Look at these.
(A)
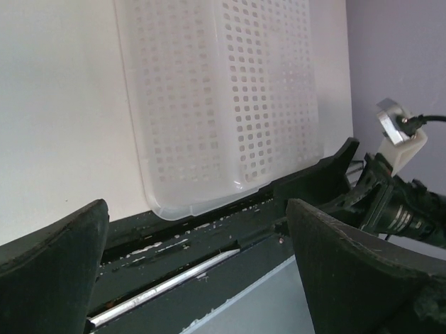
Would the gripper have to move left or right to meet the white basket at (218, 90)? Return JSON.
{"value": "right"}
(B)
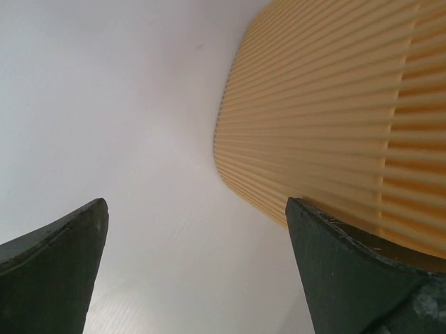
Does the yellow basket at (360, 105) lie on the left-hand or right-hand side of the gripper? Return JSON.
{"value": "right"}
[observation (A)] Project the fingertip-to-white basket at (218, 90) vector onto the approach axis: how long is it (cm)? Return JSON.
{"value_cm": 15.0}
